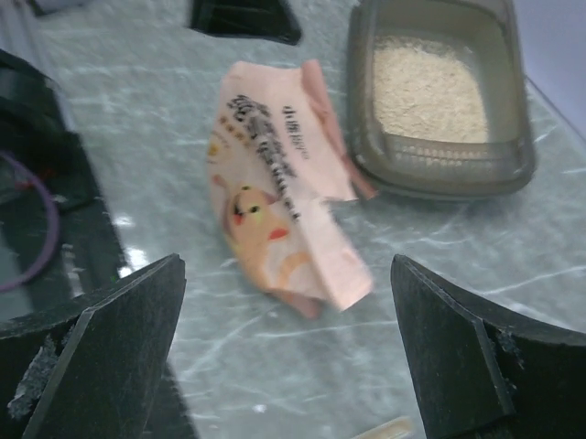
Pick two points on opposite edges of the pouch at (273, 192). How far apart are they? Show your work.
True size ~ 16.5 cm
Endpoints: (217, 217), (349, 160)
Apparent size = sqrt((349 - 217)**2 + (217 - 160)**2) = 144 px
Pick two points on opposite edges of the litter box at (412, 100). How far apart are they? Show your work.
True size ~ 25.8 cm
Endpoints: (348, 100), (526, 100)
Apparent size = 526 - 348 = 178 px
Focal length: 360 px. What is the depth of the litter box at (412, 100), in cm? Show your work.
Depth = focal length * true size / apparent size = 360 * 25.8 / 178 = 52.2 cm
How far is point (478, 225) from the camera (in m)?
0.525
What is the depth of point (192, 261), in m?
0.466
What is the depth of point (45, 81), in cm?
42.3
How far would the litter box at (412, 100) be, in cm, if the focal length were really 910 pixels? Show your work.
Depth = focal length * true size / apparent size = 910 * 25.8 / 178 = 131.9 cm
